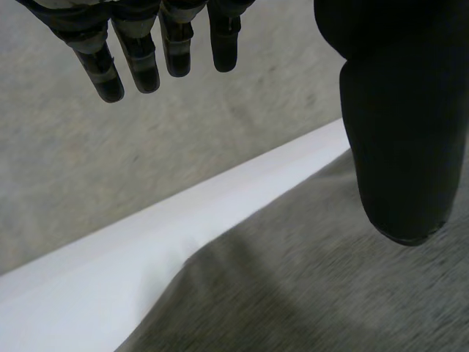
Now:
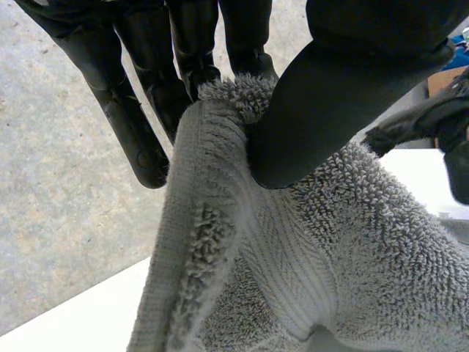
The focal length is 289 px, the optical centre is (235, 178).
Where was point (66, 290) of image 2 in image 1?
[114, 211]
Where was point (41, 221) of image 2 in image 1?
[85, 133]
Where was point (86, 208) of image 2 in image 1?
[131, 121]
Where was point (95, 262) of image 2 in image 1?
[143, 183]
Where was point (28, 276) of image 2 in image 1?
[76, 192]
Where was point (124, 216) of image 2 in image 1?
[173, 134]
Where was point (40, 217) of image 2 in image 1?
[84, 128]
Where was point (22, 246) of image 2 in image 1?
[67, 158]
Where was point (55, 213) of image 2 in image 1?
[99, 125]
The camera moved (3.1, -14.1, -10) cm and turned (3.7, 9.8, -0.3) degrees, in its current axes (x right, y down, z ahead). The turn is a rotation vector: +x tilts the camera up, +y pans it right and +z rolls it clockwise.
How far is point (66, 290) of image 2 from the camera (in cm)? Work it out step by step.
Same point in image 1: (114, 211)
Lens distortion: small
With the camera's turn undone = (114, 211) rotated by (-3.7, -9.8, 0.3) degrees = (49, 233)
Disparity in y = 233 − 290 = -57 px
Pixels from centre = 233 − 178 = 55 px
Depth = (focal length × move down − pixels from centre × move ahead) ÷ disparity = (289 × (-14.1) − 55 × (-10)) ÷ (-57) = (-4074.9 − (-550)) ÷ (-57) = -3524.9 ÷ (-57) = 61.8 cm
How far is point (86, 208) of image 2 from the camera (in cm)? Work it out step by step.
Same point in image 1: (131, 121)
Lens distortion: small
With the camera's turn undone = (131, 121) rotated by (-3.7, -9.8, 0.3) degrees = (73, 136)
Disparity in y = 136 − 208 = -72 px
Pixels from centre = 136 − 178 = -42 px
Depth = (focal length × move down − pixels from centre × move ahead) ÷ disparity = (289 × (-14.1) − (-42) × (-10)) ÷ (-72) = (-4074.9 − 420) ÷ (-72) = -4494.9 ÷ (-72) = 62.4 cm
